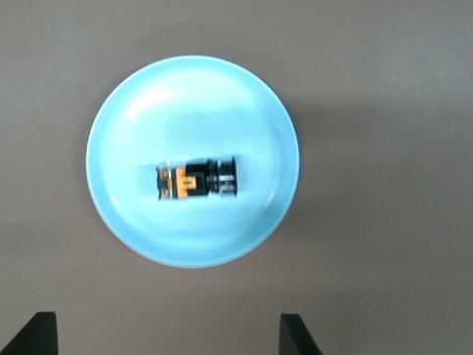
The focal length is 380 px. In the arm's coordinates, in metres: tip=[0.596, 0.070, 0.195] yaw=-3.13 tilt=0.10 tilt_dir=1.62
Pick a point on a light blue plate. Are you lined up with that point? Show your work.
Light blue plate: pixel (183, 109)
Where the gripper would land: (179, 218)
Gap right in the picture ≈ 0.005 m
Gap up in the picture ≈ 0.101 m
Picture right, in the arm's axes = (cos(yaw), sin(yaw)) = (cos(-3.13), sin(-3.13)) = (-1.000, -0.012)
Picture up, in the arm's axes = (-sin(yaw), cos(yaw)) = (0.012, -1.000)
Move = gap right × picture right + gap up × picture up = 0.005 × (-1.000, -0.012) + 0.101 × (0.012, -1.000) = (-0.004, -0.101) m
Target = tip + move = (0.596, 0.070) + (-0.004, -0.101) = (0.592, -0.031) m
Distance to move = √((-0.004)² + (-0.101)²) = 0.101 m
Lined up (within 0.02 m)? 0.101 ≥ 0.02, so no
